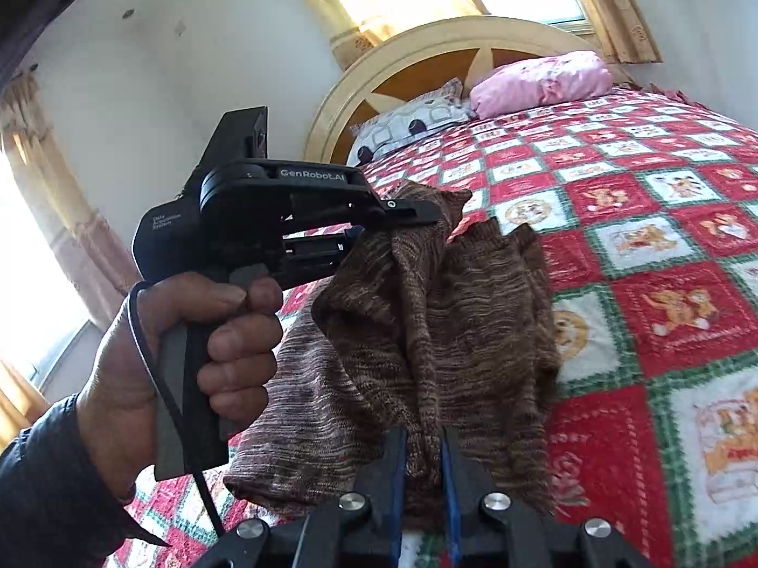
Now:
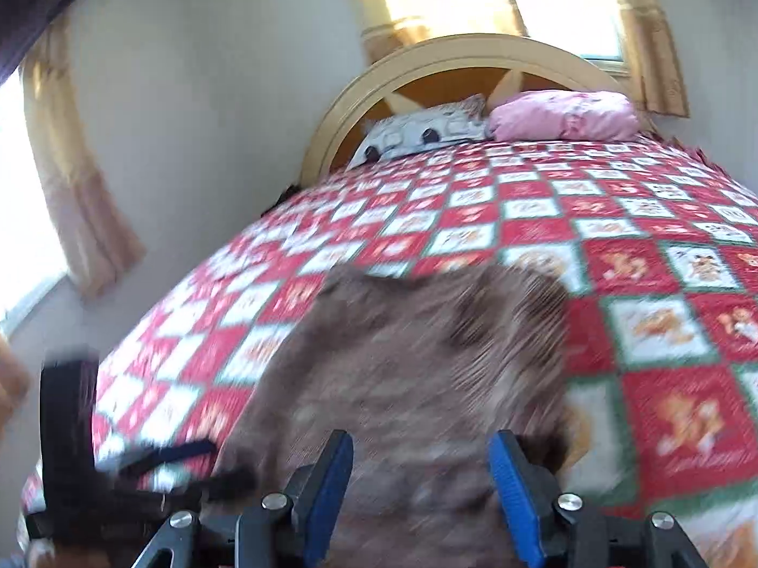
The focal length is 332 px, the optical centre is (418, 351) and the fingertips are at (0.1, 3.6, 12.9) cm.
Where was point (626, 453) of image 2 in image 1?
[624, 340]
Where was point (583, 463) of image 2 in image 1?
[583, 354]
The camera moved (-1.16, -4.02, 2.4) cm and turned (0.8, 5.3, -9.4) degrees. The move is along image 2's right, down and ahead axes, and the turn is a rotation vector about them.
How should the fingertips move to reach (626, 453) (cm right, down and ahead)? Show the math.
Same point in image 1: (624, 340)
Lens distortion: too large to triangulate
Estimated depth: about 14.4 cm
Right of the camera: about 11.0 cm
Down from the camera: about 5.4 cm
From the fingertips = (right, down, depth) - fingertips = (11.0, 5.4, 14.4) - (0.1, 3.6, 12.9) = (10.9, 1.8, 1.5) cm
Would the fingertips close on that exact spot? no
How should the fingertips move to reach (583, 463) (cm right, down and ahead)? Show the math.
Same point in image 1: (583, 354)
Lens distortion: too large to triangulate
Estimated depth: about 14.9 cm
Right of the camera: about 8.5 cm
Down from the camera: about 5.8 cm
From the fingertips = (right, down, depth) - fingertips = (8.5, 5.8, 14.9) - (0.1, 3.6, 12.9) = (8.4, 2.2, 2.0) cm
Would the fingertips close on that exact spot? no
